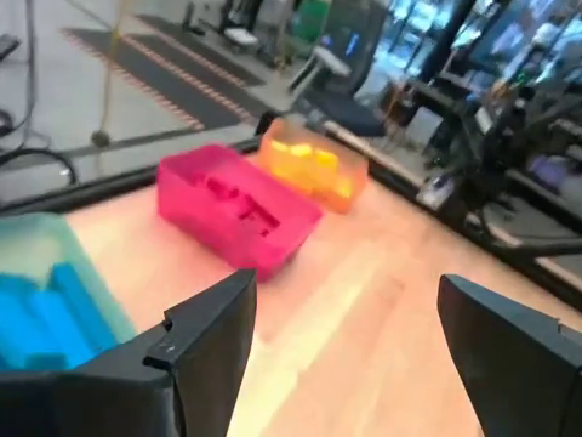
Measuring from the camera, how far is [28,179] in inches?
64.67

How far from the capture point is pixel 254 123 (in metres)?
2.975

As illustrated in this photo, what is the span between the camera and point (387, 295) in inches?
21.31

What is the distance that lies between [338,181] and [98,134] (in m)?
1.193

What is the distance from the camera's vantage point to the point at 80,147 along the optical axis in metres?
1.960

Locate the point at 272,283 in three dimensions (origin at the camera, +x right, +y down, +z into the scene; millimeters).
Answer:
(-22, 78, 473)

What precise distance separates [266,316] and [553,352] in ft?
1.256

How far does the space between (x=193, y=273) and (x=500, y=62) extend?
147.8 centimetres

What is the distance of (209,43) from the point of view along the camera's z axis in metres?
4.130

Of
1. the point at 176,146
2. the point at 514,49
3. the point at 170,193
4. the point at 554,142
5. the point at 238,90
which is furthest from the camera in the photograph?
the point at 238,90

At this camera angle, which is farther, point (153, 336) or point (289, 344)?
point (289, 344)

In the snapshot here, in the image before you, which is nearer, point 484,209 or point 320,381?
point 320,381

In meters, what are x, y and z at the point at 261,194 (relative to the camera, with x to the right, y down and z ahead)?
(-0.040, -0.032, 0.545)

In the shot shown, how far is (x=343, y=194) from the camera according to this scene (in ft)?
2.173

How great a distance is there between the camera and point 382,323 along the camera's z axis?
0.491 meters

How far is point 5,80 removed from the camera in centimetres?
215.0

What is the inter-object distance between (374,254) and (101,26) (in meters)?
3.549

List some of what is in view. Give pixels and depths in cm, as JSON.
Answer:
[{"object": "bins", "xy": [232, 216], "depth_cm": 44.0}]
